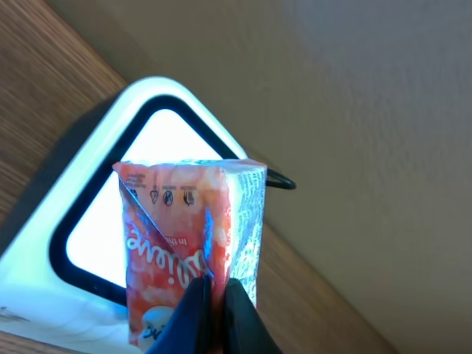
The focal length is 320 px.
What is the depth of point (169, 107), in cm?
13.6
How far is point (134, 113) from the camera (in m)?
0.13
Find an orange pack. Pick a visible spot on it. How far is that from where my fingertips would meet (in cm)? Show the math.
Where the fingertips would meet: at (215, 293), depth ≈ 9.5 cm
Orange pack: at (194, 201), depth ≈ 8.9 cm
Forward = object depth - fingertip depth = 8.9 - 9.5 = -0.6 cm
Right of the fingertips ≈ -0.6 cm
Down from the fingertips ≈ -2.8 cm
Straight-line distance = √(forward² + right² + down²) = √((-0.6)² + (-0.6)² + (-2.8)²) = 2.9 cm
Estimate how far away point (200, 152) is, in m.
0.15
